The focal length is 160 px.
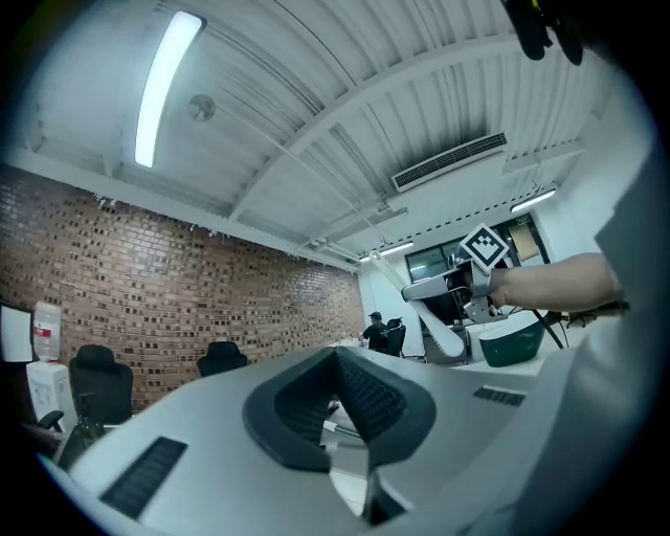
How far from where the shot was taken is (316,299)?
3.549 meters

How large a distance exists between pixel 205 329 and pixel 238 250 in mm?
1309

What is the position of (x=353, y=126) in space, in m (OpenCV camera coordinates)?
(0.182, -1.759, 1.544)

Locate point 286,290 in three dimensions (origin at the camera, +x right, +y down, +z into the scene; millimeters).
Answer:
(-1004, 420, 2932)

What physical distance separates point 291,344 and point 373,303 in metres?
3.369

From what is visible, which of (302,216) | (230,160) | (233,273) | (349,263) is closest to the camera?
(230,160)

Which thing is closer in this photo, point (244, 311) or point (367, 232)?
point (244, 311)

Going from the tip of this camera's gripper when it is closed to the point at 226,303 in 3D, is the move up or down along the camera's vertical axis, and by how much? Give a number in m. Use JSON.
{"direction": "down", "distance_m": 0.435}

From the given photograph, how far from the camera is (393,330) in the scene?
2769mm

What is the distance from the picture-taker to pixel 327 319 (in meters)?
3.636

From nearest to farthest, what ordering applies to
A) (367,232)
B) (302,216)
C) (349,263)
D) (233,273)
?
(233,273), (302,216), (367,232), (349,263)

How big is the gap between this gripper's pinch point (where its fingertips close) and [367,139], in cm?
244.0

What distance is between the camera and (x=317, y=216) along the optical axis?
3117 mm

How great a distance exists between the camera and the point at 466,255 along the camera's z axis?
0.717ft

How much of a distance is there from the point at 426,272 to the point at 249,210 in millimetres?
5307

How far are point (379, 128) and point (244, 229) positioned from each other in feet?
8.644

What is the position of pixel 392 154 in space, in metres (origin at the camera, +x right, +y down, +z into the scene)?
(0.793, -1.700, 1.972)

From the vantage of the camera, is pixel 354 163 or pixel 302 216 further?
pixel 302 216

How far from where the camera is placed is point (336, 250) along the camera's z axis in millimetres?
4137

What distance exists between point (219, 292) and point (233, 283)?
27.4cm

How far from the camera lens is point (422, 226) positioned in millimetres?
4131

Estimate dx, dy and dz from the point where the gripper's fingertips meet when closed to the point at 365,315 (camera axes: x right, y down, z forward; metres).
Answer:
(0.939, 1.575, 5.177)

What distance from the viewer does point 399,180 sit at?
212.1 cm

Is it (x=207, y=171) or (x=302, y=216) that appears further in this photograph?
(x=302, y=216)

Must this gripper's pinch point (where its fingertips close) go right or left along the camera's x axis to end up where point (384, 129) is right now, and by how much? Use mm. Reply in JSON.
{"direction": "right", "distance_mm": 589}

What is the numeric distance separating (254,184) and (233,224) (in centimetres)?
88.5

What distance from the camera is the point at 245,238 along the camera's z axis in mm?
2503
